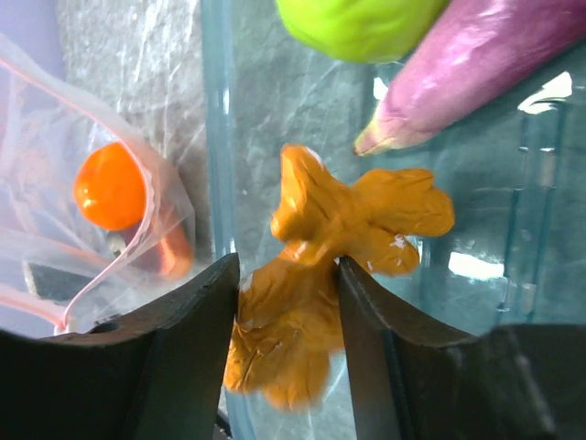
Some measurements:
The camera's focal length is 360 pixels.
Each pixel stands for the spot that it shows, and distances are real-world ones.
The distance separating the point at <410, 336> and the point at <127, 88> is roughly 472 mm.
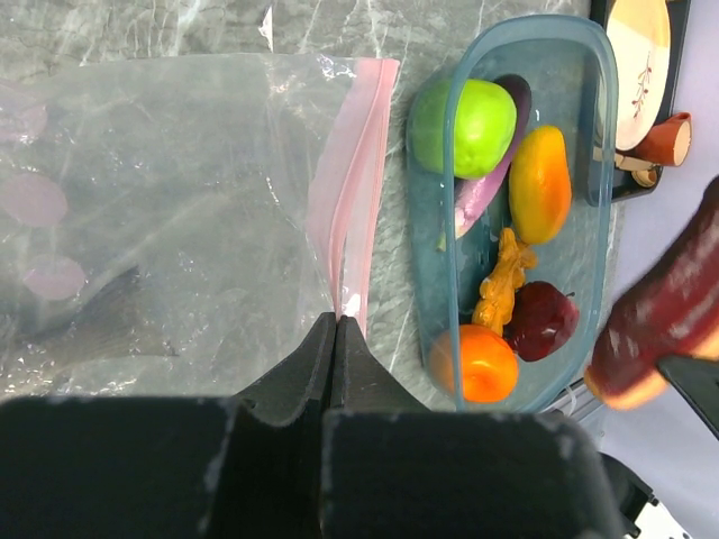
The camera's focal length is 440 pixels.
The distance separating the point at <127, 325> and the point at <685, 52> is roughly 794 mm.
